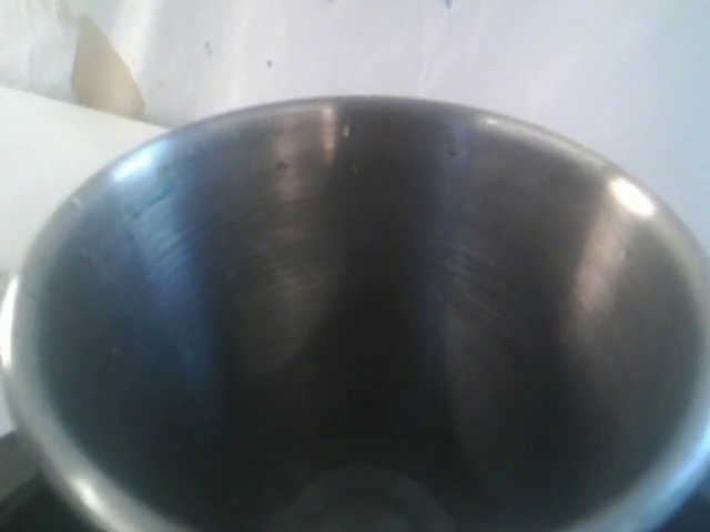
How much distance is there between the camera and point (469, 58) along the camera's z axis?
0.408 m

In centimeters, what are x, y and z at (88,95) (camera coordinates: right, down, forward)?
(-30.6, -16.8, 63.5)

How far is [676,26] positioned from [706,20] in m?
0.016

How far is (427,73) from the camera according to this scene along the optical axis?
1.409ft

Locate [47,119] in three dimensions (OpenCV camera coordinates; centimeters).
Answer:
(-34.2, -13.7, 61.6)

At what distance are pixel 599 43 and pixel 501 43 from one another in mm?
64

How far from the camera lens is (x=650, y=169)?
392 mm

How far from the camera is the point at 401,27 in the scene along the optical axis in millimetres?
419

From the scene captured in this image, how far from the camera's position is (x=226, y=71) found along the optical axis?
522 millimetres

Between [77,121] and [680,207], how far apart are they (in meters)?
0.591

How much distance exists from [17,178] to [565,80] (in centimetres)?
47.6

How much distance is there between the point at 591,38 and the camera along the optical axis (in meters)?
0.364

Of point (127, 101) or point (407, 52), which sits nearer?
point (407, 52)

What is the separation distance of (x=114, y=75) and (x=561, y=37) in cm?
45.9

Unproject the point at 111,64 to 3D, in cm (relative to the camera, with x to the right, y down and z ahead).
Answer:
(-25.8, -18.9, 58.8)

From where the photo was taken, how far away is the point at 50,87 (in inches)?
25.82

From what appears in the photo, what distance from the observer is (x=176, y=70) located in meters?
0.550

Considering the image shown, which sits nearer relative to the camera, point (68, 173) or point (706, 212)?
point (706, 212)

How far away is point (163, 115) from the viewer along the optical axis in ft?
1.958

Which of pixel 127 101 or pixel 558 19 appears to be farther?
pixel 127 101

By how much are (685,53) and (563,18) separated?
0.255 ft
